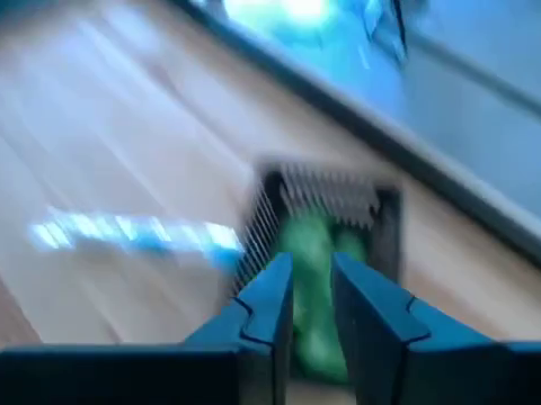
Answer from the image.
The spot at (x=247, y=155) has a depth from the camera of 14.1 inches.
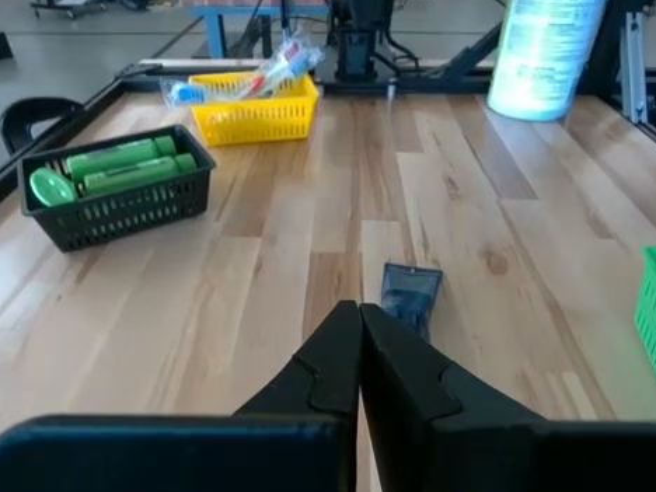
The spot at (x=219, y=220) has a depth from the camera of 16.7 inches.
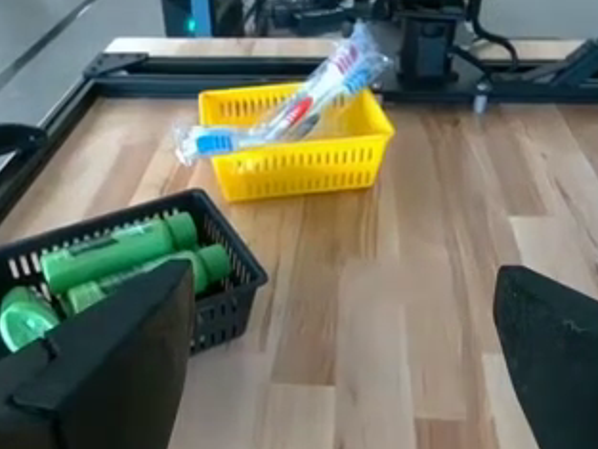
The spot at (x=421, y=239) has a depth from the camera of 18.6 inches.
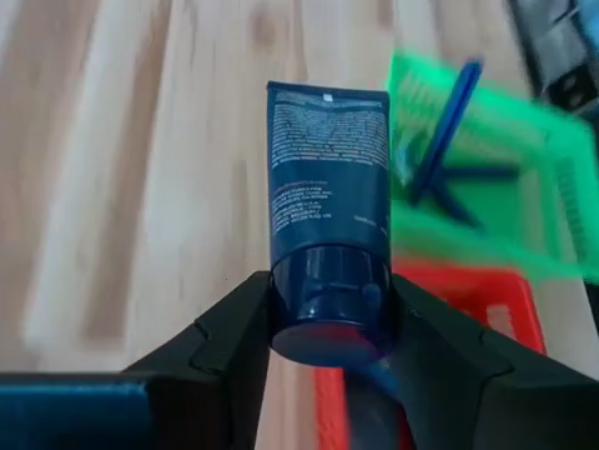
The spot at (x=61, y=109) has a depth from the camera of 8.8 inches.
